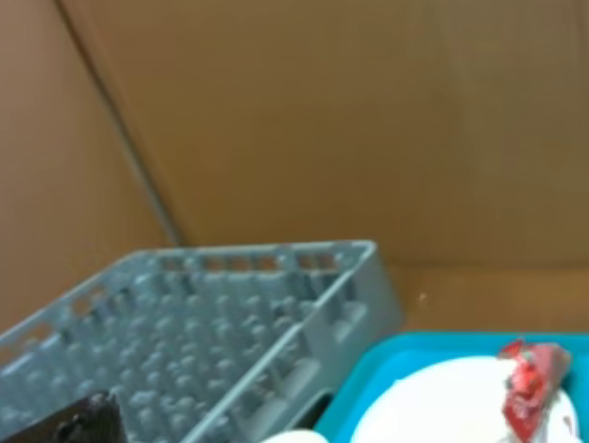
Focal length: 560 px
Estimate the distance from the camera to the point at x=256, y=390. Answer: It's about 48.5 centimetres away.
Which is closer: the point at x=209, y=283, the point at x=41, y=283? Answer: The point at x=209, y=283 is in front.
Quick one: depth of the point at x=415, y=385? Answer: About 50.5 centimetres.
How much distance separates the camera from the point at x=289, y=180? Answer: 83.9 centimetres or so.
The point at x=289, y=390 vs the point at x=246, y=38: is the first one farther from the camera? Answer: nope
